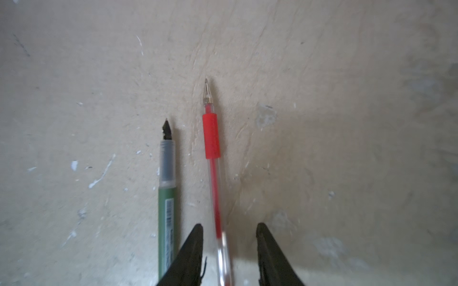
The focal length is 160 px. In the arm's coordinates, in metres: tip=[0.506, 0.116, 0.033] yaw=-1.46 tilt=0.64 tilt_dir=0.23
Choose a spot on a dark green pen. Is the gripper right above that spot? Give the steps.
Dark green pen: pixel (166, 210)
Spot straight below the gripper: (230, 226)
Error right in the image ~ -0.041 m
Error up in the image ~ 0.011 m
Image right, in the arm's axes = (cos(yaw), sin(yaw)) = (cos(-1.46), sin(-1.46)) = (0.111, -0.994)
Image up, in the arm's axes = (-sin(yaw), cos(yaw)) = (0.994, 0.111)
Move = error right * image right + error up * image up = -0.041 * (0.111, -0.994) + 0.011 * (0.994, 0.111) = (0.006, 0.042) m
Target = tip + move = (0.506, 0.116) + (0.006, 0.042) = (0.512, 0.158) m
Length of the move = sqrt(0.006**2 + 0.042**2) = 0.042 m
Lined up (within 0.02 m)? 0.042 >= 0.02, so no
